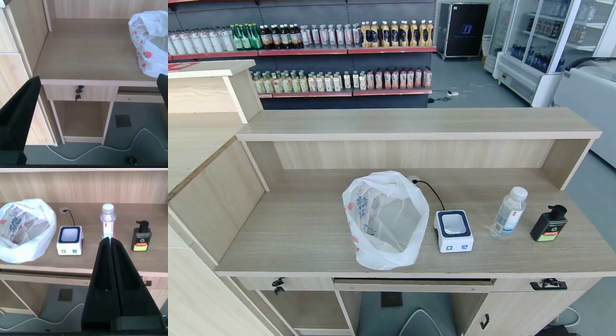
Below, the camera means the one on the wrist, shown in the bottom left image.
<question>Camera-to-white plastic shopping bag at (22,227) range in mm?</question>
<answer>729</answer>
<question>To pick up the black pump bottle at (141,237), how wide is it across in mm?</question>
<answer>67</answer>
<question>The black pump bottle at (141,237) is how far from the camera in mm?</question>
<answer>578</answer>
